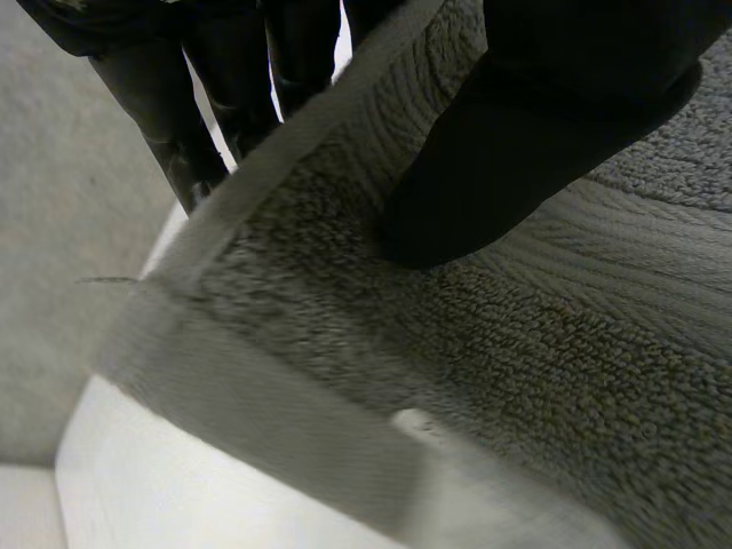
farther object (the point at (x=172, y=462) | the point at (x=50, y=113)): The point at (x=50, y=113).
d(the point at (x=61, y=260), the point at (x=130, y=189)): 122 mm.
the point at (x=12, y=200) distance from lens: 512 mm.
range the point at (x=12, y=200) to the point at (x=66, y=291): 120 mm.
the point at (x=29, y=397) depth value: 554 mm.
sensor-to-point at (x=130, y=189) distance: 586 mm.
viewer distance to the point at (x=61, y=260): 551 mm.
